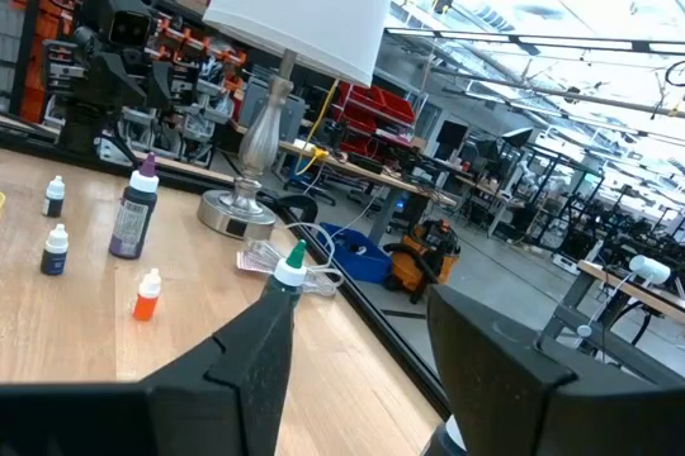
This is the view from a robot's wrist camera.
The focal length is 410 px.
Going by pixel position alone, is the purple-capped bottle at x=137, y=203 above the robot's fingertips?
Yes
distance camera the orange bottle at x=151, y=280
361 millimeters
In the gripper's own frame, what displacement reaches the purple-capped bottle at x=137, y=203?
Left by 206 millimeters; down by 69 millimeters; forward by 317 millimeters
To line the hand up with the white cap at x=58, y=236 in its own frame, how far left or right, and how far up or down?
Left by 249 millimeters; down by 79 millimeters
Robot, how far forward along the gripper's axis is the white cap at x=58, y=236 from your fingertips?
245 millimeters
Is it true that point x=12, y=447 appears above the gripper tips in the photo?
No
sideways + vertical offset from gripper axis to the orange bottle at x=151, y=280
Left by 162 millimeters; down by 113 millimeters
